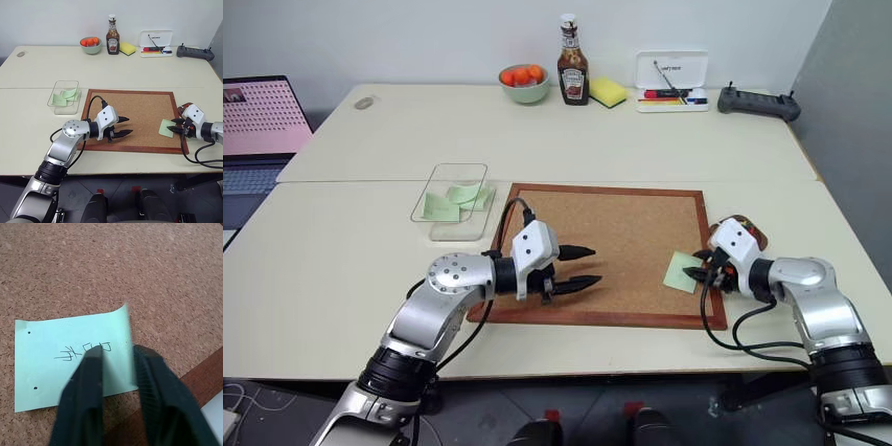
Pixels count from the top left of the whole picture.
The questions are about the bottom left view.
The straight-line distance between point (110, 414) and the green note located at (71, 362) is 3.3 centimeters.
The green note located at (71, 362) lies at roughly 9.9 centimeters from the camera.
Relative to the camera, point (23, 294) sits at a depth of 11.4 centimeters.
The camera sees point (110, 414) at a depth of 9.2 centimeters.
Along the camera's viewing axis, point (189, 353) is 11.5 centimeters out.
